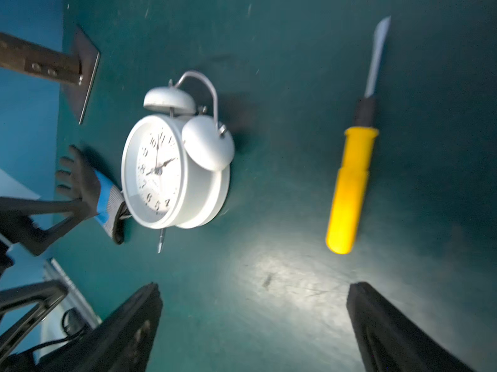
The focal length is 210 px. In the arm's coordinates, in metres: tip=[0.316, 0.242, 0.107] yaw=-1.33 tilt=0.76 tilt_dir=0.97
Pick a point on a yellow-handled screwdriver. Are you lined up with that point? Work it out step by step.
Yellow-handled screwdriver: at (350, 189)
Going straight down, the gripper lands at: (311, 254)
Error right in the picture ≈ 0.033 m
Error up in the picture ≈ 0.049 m
Picture right, in the arm's axes = (cos(yaw), sin(yaw)) = (cos(-1.33), sin(-1.33)) = (0.238, -0.971)
Picture up, in the arm's axes = (-sin(yaw), cos(yaw)) = (0.971, 0.238)
Move = error right × picture right + error up × picture up = 0.033 × (0.238, -0.971) + 0.049 × (0.971, 0.238) = (0.055, -0.020) m
Target = tip + move = (0.316, 0.242) + (0.055, -0.020) = (0.371, 0.222) m
Length of the move = √(0.055² + (-0.020)²) = 0.059 m
Lined up (within 0.02 m)? 0.059 ≥ 0.02, so no
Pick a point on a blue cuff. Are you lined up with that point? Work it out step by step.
Blue cuff: at (105, 196)
Going straight down, the gripper lands at: (311, 254)
Error right in the picture ≈ -0.328 m
Error up in the picture ≈ 0.043 m
Picture right, in the arm's axes = (cos(yaw), sin(yaw)) = (cos(-1.33), sin(-1.33)) = (0.238, -0.971)
Picture up, in the arm's axes = (-sin(yaw), cos(yaw)) = (0.971, 0.238)
Move = error right × picture right + error up × picture up = -0.328 × (0.238, -0.971) + 0.043 × (0.971, 0.238) = (-0.036, 0.329) m
Target = tip + move = (0.316, 0.242) + (-0.036, 0.329) = (0.280, 0.571) m
Length of the move = √((-0.036)² + 0.329²) = 0.331 m
Lined up (within 0.02 m)? 0.331 ≥ 0.02, so no
